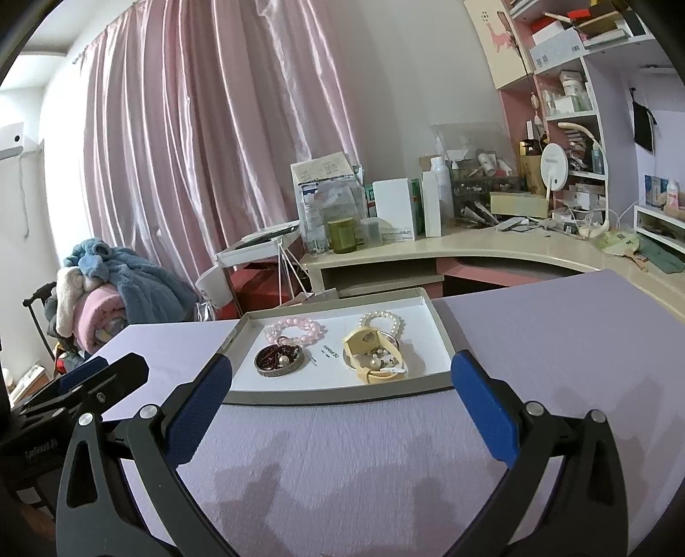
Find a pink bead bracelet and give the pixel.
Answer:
[296, 330]

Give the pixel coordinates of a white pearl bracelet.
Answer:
(383, 319)

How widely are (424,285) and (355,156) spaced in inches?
21.41

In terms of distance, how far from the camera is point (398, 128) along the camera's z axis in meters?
0.937

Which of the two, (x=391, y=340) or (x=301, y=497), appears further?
(x=391, y=340)

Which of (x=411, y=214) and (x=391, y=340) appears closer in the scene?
(x=391, y=340)

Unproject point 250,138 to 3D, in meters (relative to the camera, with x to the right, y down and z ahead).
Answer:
(-0.364, -0.559, 0.903)

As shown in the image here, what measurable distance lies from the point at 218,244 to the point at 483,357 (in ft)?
3.575

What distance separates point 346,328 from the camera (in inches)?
14.91

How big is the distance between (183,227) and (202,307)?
42.2 centimetres

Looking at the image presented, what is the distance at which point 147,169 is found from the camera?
3.217ft

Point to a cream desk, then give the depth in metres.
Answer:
(492, 244), 0.621 metres

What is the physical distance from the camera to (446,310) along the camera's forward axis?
36.9cm

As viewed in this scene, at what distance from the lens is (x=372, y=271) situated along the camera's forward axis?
2.649 feet

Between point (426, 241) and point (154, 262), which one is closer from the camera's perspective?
point (426, 241)

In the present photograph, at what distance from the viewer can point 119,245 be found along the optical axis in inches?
43.19

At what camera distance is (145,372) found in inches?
4.30

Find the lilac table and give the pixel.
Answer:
[557, 334]

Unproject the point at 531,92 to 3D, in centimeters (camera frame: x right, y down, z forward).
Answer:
(83.0, -81.6, 70.8)

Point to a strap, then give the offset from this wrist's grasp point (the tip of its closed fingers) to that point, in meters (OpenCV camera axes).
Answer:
(370,345), offset (0.033, 0.042, 0.176)

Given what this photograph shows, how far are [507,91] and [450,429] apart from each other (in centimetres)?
131.6

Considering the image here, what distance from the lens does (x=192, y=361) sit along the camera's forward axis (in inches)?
14.24
